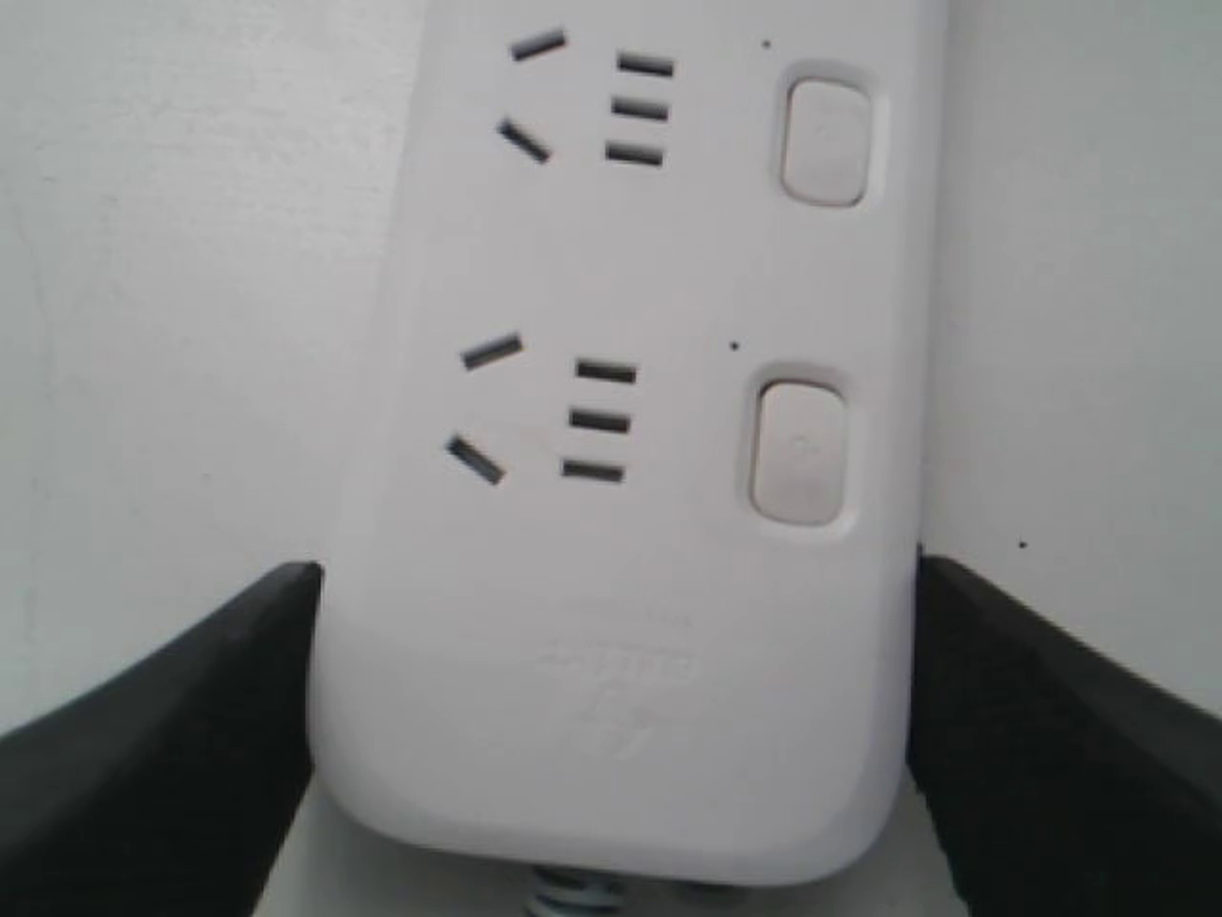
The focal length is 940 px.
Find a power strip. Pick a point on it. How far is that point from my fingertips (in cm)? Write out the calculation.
Where the fingertips would meet: pixel (620, 666), depth ≈ 12.0 cm
Power strip: pixel (613, 644), depth ≈ 10.4 cm
Forward = object depth - fingertip depth = 10.4 - 12.0 = -1.6 cm
Right of the fingertips ≈ -0.1 cm
Down from the fingertips ≈ -0.7 cm
Straight-line distance = sqrt(forward^2 + right^2 + down^2) = sqrt((-1.6)^2 + (-0.1)^2 + (-0.7)^2) = 1.7 cm
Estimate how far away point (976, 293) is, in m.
0.149
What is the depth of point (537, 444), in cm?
10.9
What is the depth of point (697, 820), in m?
0.101
